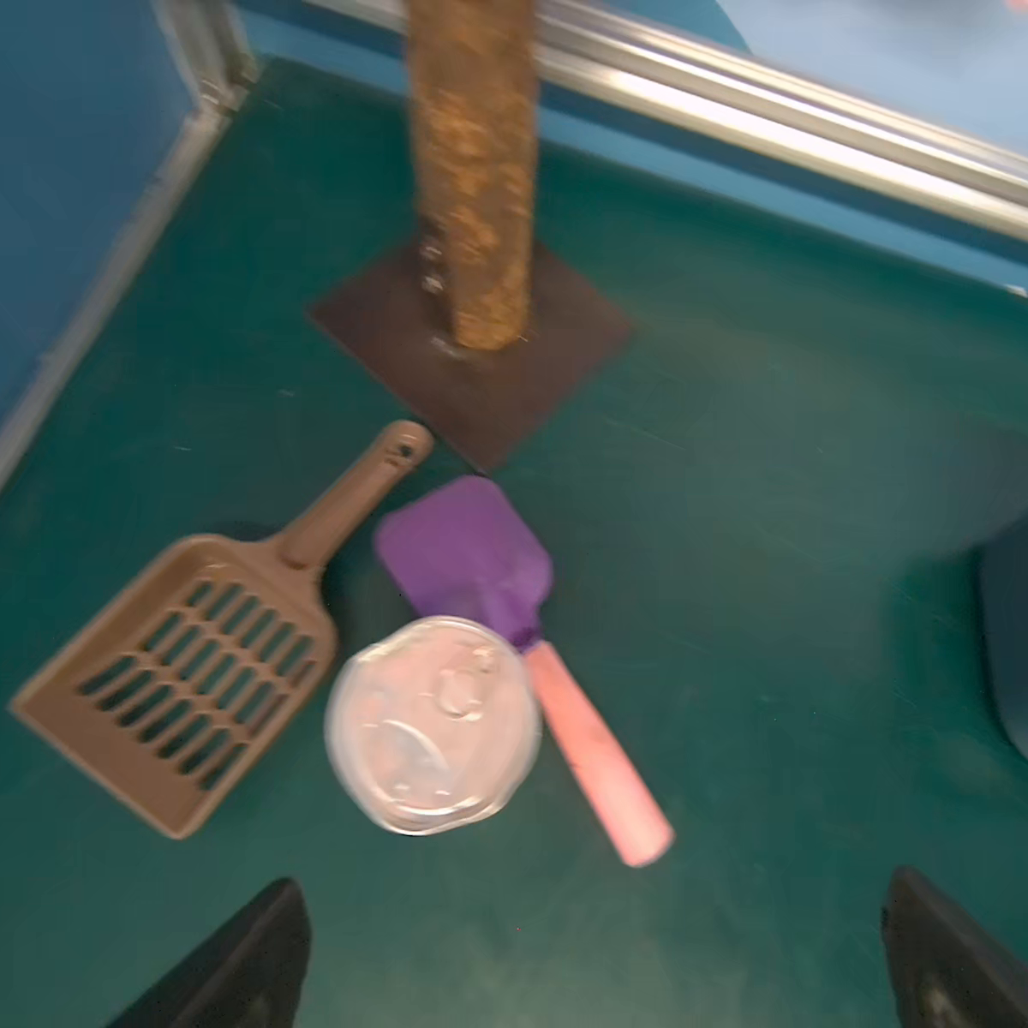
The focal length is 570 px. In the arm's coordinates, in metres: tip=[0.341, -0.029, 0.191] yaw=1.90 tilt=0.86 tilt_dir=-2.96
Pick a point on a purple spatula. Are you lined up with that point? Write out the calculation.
Purple spatula: at (467, 551)
Spot straight below the gripper: (525, 821)
Error right in the picture ≈ -0.034 m
Error up in the picture ≈ 0.115 m
Picture right, in the arm's axes = (cos(yaw), sin(yaw)) = (cos(1.90), sin(1.90)) = (-0.323, 0.946)
Picture up, in the arm's axes = (-sin(yaw), cos(yaw)) = (-0.946, -0.323)
Move = error right * picture right + error up * picture up = -0.034 * (-0.323, 0.946) + 0.115 * (-0.946, -0.323) = (-0.098, -0.069) m
Target = tip + move = (0.341, -0.029) + (-0.098, -0.069) = (0.243, -0.098) m
Length of the move = sqrt((-0.098)^2 + (-0.069)^2) = 0.120 m
Lined up (within 0.02 m)? 0.120 >= 0.02, so no
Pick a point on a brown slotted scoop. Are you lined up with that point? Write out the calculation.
Brown slotted scoop: at (182, 678)
Spot straight below the gripper: (525, 821)
Error right in the picture ≈ -0.157 m
Error up in the picture ≈ 0.058 m
Picture right, in the arm's axes = (cos(yaw), sin(yaw)) = (cos(1.90), sin(1.90)) = (-0.323, 0.946)
Picture up, in the arm's axes = (-sin(yaw), cos(yaw)) = (-0.946, -0.323)
Move = error right * picture right + error up * picture up = -0.157 * (-0.323, 0.946) + 0.058 * (-0.946, -0.323) = (-0.004, -0.167) m
Target = tip + move = (0.341, -0.029) + (-0.004, -0.167) = (0.337, -0.196) m
Length of the move = sqrt((-0.004)^2 + (-0.167)^2) = 0.167 m
Lined up (within 0.02 m)? 0.167 >= 0.02, so no
